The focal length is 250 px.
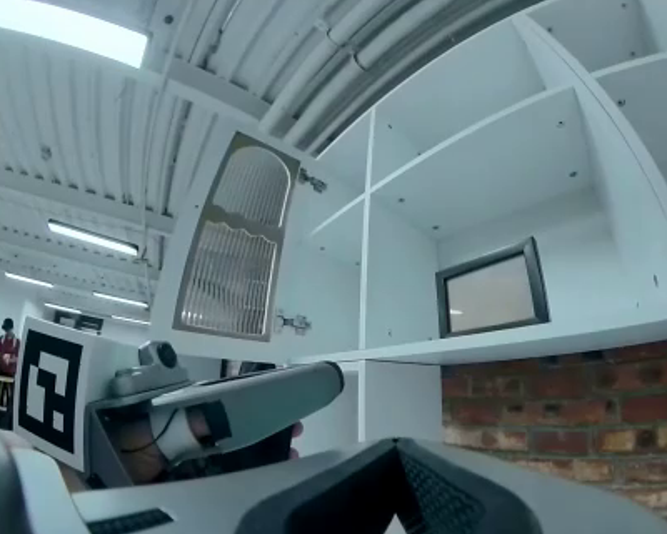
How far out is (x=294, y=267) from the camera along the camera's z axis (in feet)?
2.243

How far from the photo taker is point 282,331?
23.91 inches

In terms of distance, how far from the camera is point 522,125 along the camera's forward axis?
29.6 cm

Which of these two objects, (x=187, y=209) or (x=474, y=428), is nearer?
(x=474, y=428)

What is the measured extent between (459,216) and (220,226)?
1.796ft

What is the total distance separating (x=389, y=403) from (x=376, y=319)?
5.60 inches

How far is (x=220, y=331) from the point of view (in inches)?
21.21

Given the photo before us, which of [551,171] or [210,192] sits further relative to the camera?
[210,192]

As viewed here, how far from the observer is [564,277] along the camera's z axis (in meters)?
0.335

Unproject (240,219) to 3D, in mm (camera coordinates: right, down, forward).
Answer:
(-230, -120, 650)

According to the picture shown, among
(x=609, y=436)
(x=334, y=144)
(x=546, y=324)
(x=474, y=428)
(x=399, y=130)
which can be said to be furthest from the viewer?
(x=334, y=144)

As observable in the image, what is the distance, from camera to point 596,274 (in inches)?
11.32

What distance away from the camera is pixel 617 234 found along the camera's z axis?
0.240 meters

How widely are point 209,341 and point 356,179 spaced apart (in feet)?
2.200

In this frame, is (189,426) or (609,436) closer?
(189,426)

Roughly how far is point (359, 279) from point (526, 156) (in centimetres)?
55.9

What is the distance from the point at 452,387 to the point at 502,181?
47.2cm

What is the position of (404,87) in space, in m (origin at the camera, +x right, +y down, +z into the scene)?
(0.149, -0.456, 0.573)

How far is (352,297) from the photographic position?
751mm

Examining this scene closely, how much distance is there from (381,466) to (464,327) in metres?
0.262

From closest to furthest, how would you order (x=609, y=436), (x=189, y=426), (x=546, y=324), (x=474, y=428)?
(x=189, y=426)
(x=546, y=324)
(x=609, y=436)
(x=474, y=428)

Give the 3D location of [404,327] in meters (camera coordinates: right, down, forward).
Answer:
(0.128, 0.111, 0.442)

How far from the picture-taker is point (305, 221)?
75.3 centimetres
